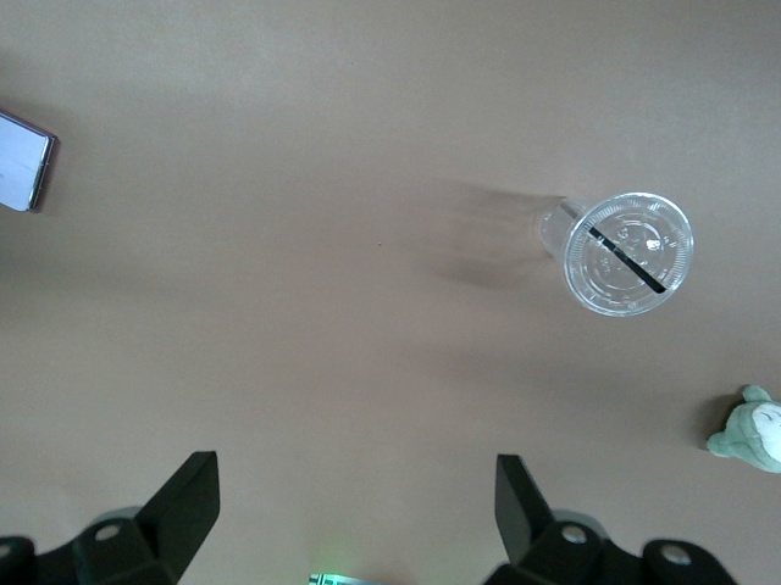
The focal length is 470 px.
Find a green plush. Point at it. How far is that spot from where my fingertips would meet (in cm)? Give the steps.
Where the fingertips would meet: pixel (362, 466), depth ≈ 16.4 cm
Green plush: pixel (749, 438), depth ≈ 51.5 cm
Forward = object depth - fingertip depth = 51.5 - 16.4 = 35.1 cm
Right of the fingertips ≈ 40.3 cm
Down from the fingertips ≈ 9.9 cm
Straight-line distance = √(forward² + right² + down²) = √(35.1² + 40.3² + 9.9²) = 54.4 cm
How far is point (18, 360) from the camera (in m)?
0.55
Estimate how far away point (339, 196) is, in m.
0.49
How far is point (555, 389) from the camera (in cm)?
55.5
